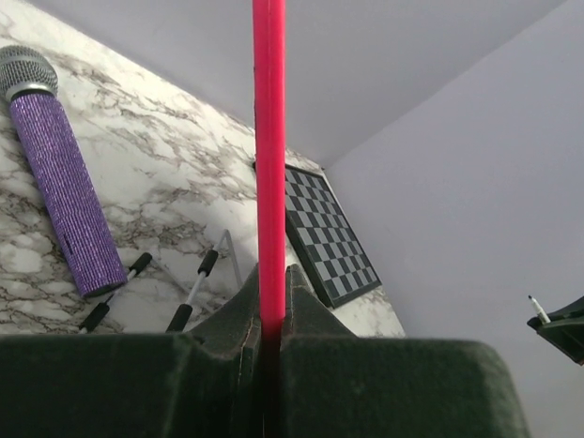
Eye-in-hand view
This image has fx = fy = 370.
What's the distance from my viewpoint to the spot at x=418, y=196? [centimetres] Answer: 98.4 cm
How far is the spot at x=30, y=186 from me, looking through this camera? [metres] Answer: 0.314 m
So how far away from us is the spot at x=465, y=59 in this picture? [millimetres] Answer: 917 mm
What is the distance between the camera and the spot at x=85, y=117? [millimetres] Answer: 413 mm
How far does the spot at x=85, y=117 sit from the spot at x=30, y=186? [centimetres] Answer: 13.1 cm
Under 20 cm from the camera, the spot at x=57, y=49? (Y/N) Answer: N
